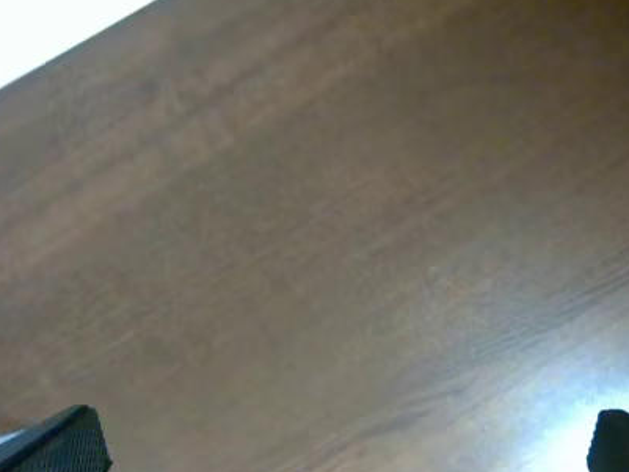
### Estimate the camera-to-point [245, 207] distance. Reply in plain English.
I'd estimate 42.9 centimetres.

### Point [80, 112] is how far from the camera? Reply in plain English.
Close to 44.8 centimetres.

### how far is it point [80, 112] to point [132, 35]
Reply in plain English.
About 8.1 centimetres, straight-line.

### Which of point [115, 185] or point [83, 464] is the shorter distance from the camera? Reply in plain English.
The nearer one is point [83, 464].

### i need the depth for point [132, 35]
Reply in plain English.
Maybe 45.5 centimetres.

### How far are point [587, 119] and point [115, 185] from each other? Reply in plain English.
40.5 centimetres or so.

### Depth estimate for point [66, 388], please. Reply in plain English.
41.8 centimetres from the camera.

